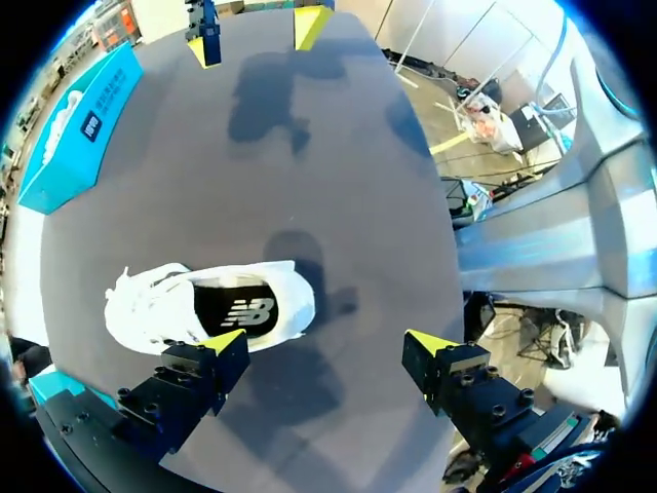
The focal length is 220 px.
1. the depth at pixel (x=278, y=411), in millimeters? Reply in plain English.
In this image, the depth of pixel (x=278, y=411) is roughly 229mm.
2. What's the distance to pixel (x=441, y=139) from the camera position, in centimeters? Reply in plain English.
From where the picture was taken, pixel (x=441, y=139) is about 131.7cm away.
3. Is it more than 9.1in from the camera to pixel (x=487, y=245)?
yes
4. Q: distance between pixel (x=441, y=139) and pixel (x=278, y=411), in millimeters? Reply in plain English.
The 3D distance between pixel (x=441, y=139) and pixel (x=278, y=411) comes to 1787mm.
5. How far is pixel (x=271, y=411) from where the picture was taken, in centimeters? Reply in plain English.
Pixel (x=271, y=411) appears at a camera distance of 22.7cm.
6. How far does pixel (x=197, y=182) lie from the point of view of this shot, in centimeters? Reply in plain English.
Pixel (x=197, y=182) lies at roughly 25.5cm from the camera.
